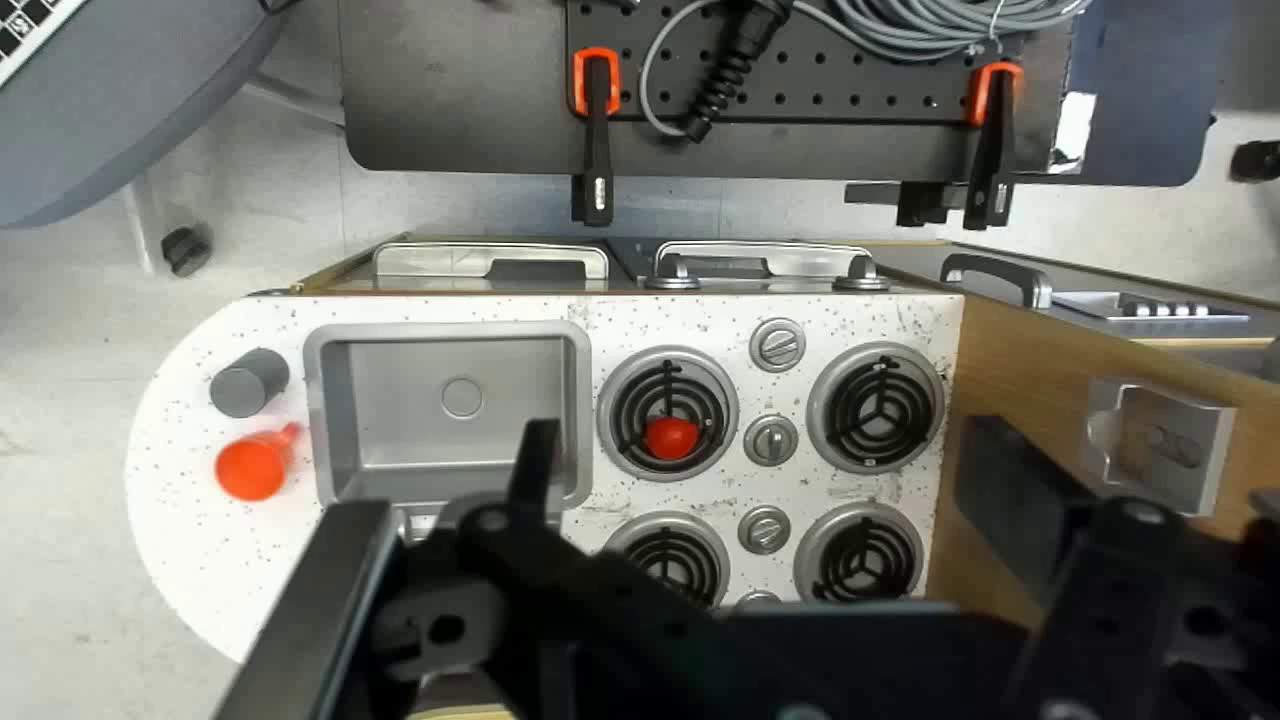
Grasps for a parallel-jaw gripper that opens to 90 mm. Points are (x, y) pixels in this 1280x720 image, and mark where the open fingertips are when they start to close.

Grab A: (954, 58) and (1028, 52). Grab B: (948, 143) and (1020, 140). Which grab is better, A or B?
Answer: B

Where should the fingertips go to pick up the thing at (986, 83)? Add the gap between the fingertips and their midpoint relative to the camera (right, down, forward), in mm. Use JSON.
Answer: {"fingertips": [[939, 160], [1026, 158]], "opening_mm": 63, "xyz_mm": [241, -141, 514]}

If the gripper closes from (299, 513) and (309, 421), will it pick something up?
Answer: No

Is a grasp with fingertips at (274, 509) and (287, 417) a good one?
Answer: Yes

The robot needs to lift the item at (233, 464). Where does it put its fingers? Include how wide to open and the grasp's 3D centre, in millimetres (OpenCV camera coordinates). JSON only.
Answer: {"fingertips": [[226, 431], [295, 489]], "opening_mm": 75, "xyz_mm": [-325, 87, 633]}

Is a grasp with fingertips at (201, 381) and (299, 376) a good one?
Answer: Yes

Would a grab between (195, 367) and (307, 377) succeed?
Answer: Yes

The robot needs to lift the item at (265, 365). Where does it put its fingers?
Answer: [[227, 354], [276, 413]]

